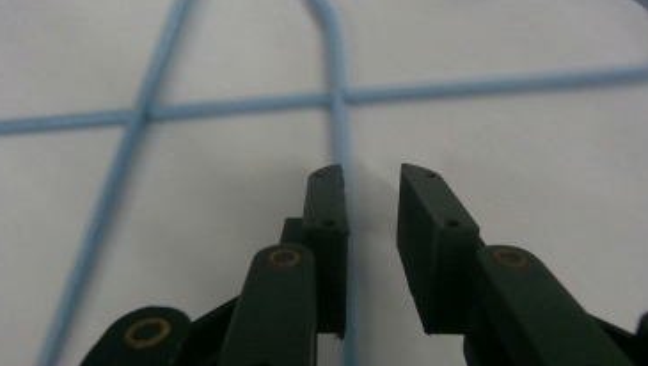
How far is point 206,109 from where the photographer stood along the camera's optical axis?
129 mm

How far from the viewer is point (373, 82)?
126mm

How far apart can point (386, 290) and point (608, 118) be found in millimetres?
90

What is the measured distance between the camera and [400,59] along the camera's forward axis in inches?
4.93

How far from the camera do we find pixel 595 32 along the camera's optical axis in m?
0.12

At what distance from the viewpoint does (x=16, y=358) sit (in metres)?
0.13

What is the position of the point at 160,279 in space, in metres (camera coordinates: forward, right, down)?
(0.131, -0.055, 0.032)

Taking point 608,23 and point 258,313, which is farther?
point 608,23

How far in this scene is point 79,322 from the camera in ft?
0.44

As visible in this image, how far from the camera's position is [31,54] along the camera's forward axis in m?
0.14

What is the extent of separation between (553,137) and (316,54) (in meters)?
0.08

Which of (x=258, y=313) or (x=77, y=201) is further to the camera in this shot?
(x=77, y=201)

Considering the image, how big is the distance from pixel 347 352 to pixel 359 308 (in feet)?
0.05

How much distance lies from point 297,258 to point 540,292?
0.04 m

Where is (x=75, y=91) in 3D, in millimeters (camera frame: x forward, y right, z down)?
(134, -85, -31)

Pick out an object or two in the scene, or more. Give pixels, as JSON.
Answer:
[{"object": "blue hanger", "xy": [343, 128]}]

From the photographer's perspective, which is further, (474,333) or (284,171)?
(284,171)

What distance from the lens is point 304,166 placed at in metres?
0.13
